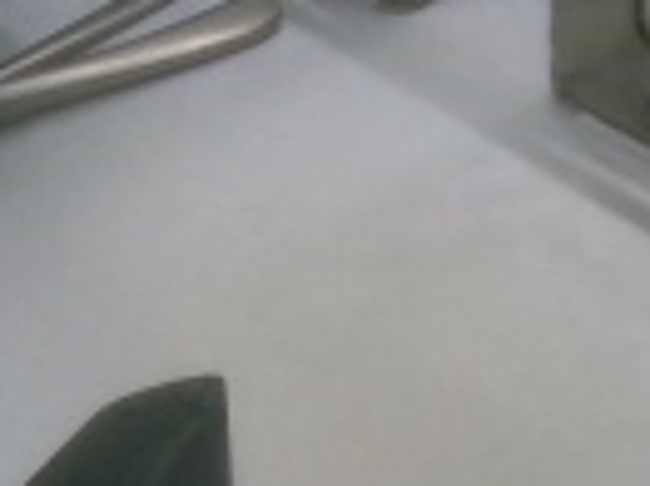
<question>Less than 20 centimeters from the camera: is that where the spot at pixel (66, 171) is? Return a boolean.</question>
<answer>False</answer>
